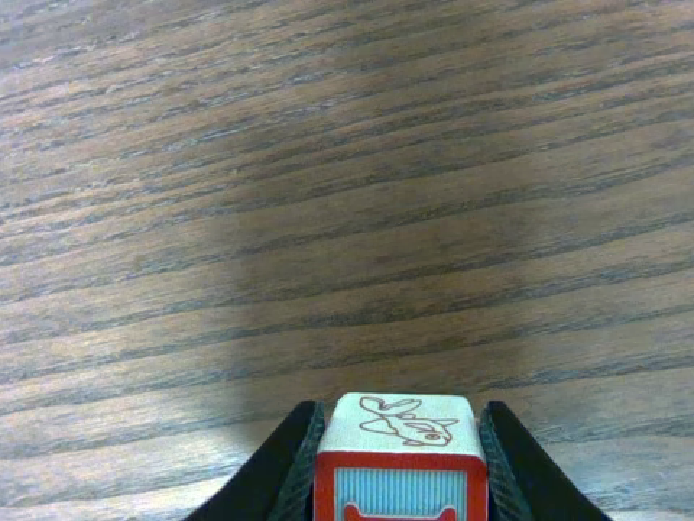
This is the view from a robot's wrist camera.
What's the depth of the surface at column 249, row 255 in this frame?
Roughly 113 millimeters.
the depth at the surface at column 240, row 203?
Roughly 113 millimeters.
Check whether the distance from the camera to the surface at column 385, row 117 is below 63 millimeters.
No.
What is the direct line distance between the surface at column 385, row 117 and the surface at column 94, row 84?
Roughly 70 millimeters.
Need to know if the surface at column 54, row 161 is further from the camera than the surface at column 670, row 141.
Yes.
How far away from the viewer does the surface at column 94, row 84 sit?
Roughly 117 millimeters.
